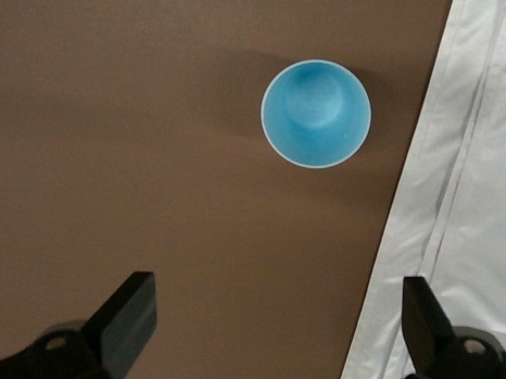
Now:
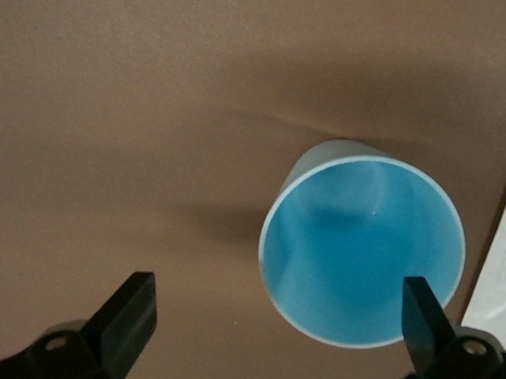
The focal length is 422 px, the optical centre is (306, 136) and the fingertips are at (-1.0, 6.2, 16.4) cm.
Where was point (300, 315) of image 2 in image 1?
[291, 155]
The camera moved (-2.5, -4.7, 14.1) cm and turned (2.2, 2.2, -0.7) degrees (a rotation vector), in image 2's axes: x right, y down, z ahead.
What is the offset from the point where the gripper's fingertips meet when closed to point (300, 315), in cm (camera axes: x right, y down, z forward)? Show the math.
In image 1: (291, 155)
Lens distortion: small
Corrected for the turn = (291, 155) rotated by (-2.2, -2.2, 0.7) degrees = (274, 171)
Shift in y = 171 - 315 = -144 px
Pixels from centre = 171 - 136 = 35 px
Depth = (focal length × move down - pixels from centre × move ahead) / shift = (422 × (-4.7) - 35 × 14.1) / (-144) = (-1983.4 - 493.5) / (-144) = -2476.9 / (-144) = 17.2 cm
Right of the camera = (x - centre x) × depth / focal length = (300 - 306) × 17.2 / 422 = -0.2 cm
Down from the camera = (y - centre y) × depth / focal length = (315 - 136) × 17.2 / 422 = 7.3 cm
Offset = (right, down, depth) - fingertips = (-0.2, 7.3, 17.2) - (-1.0, 6.2, 16.4) = (0.8, 1.1, 0.8) cm
Between the fingers? maybe
